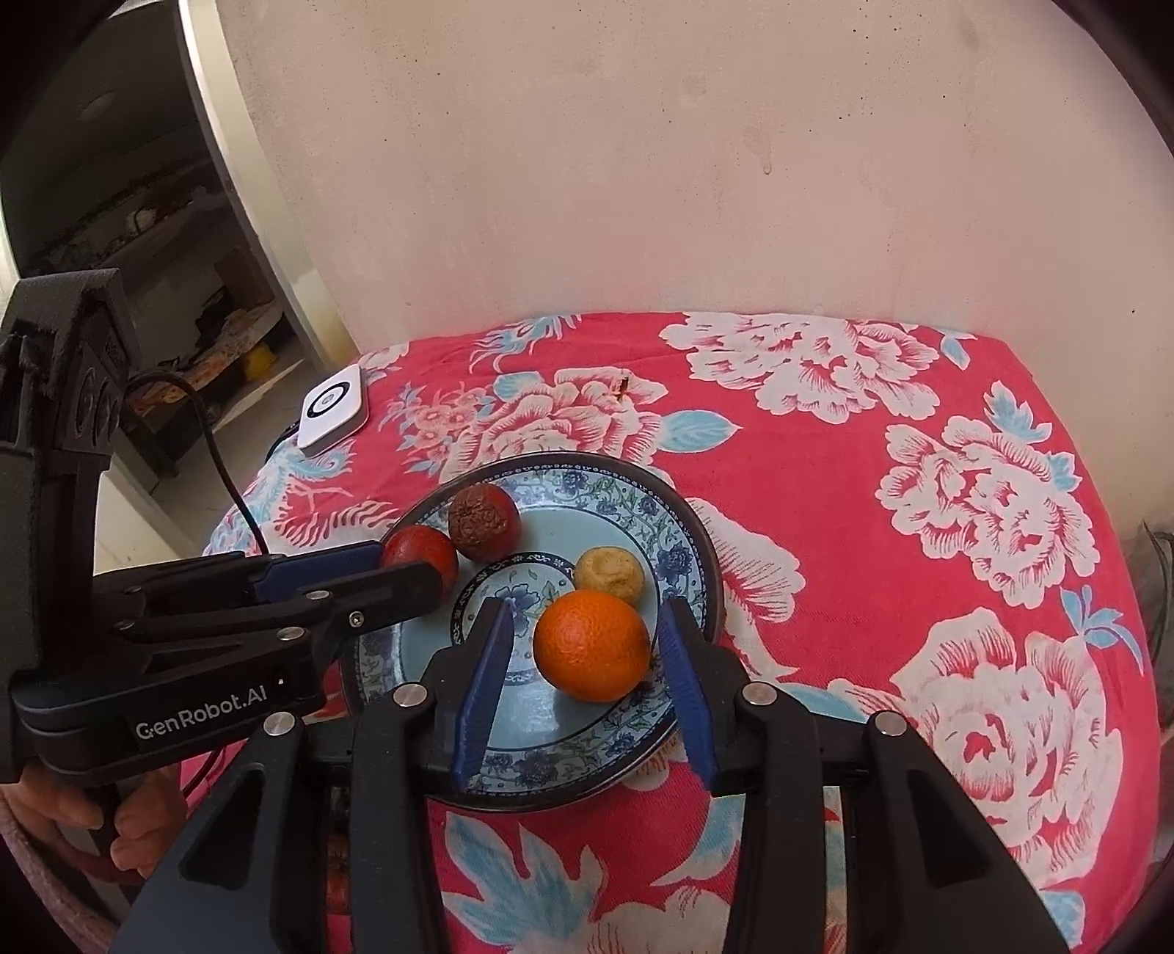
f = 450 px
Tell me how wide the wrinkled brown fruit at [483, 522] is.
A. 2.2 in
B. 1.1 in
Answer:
B
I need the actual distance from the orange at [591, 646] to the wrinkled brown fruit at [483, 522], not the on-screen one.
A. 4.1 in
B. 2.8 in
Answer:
B
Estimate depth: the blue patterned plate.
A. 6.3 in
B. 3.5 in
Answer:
A
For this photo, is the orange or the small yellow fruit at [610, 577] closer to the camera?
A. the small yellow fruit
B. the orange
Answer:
B
